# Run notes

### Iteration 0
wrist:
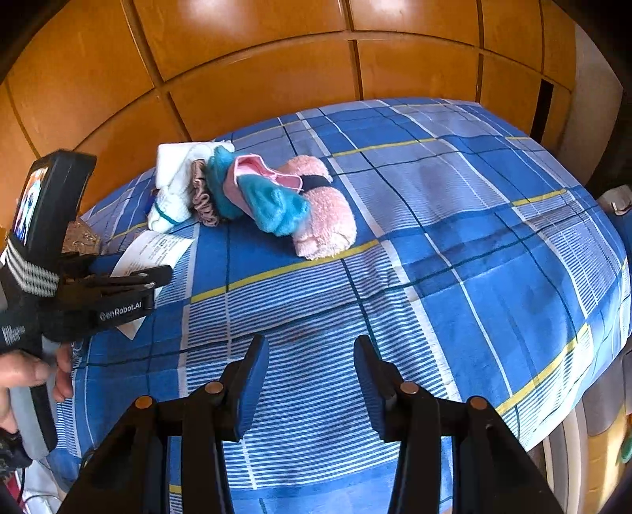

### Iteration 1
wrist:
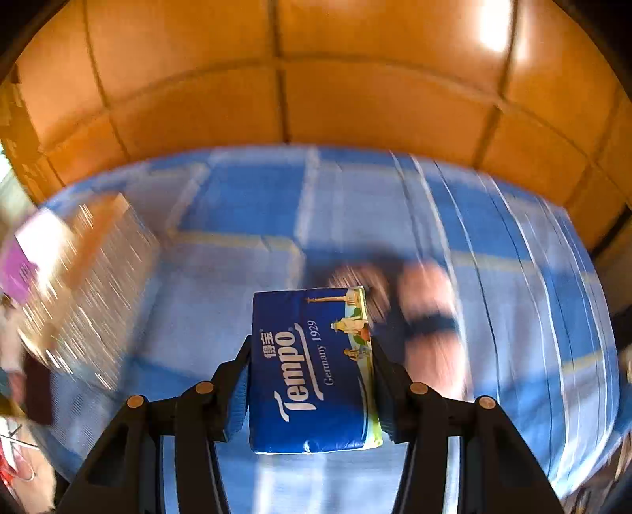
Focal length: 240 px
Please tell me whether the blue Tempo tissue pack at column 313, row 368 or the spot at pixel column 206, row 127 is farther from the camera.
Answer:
The spot at pixel column 206, row 127.
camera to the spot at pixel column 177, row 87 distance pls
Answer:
286 millimeters.
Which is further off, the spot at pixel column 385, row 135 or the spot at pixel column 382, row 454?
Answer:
The spot at pixel column 385, row 135.
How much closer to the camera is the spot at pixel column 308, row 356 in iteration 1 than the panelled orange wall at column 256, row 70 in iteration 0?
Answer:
238 millimeters.
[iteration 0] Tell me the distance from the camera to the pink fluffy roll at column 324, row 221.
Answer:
168 millimeters.
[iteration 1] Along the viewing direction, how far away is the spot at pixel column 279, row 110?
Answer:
346 millimeters.
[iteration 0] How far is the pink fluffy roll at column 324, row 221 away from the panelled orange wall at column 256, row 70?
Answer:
409 millimeters.
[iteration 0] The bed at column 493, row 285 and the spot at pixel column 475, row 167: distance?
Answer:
183 millimeters.
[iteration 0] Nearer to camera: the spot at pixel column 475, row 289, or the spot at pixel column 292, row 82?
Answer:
The spot at pixel column 475, row 289.
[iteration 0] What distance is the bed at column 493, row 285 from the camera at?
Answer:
149 millimeters.
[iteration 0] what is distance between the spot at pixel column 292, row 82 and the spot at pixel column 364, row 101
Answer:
153 millimeters.
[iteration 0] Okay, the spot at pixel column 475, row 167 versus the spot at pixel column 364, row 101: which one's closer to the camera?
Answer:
The spot at pixel column 475, row 167.
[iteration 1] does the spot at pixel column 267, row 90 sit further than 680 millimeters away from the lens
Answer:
No.
